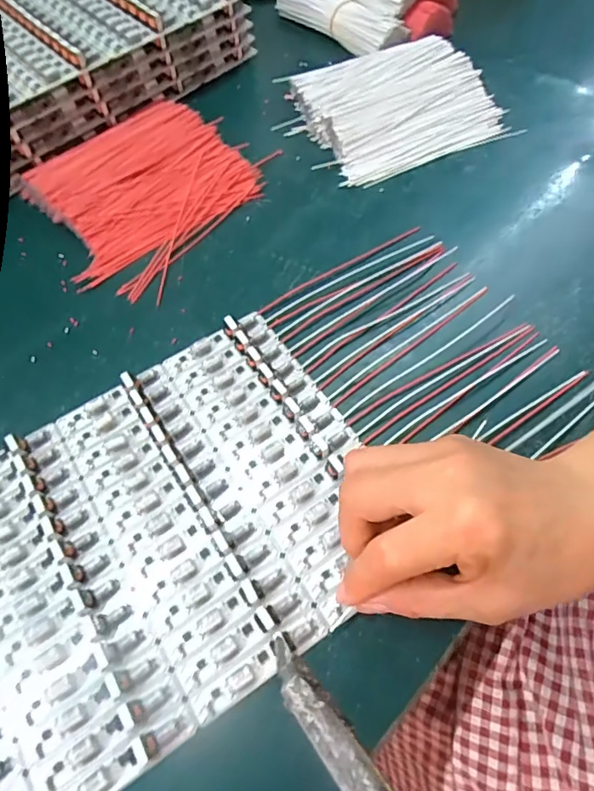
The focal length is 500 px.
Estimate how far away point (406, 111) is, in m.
0.41
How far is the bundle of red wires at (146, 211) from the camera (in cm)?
39.2
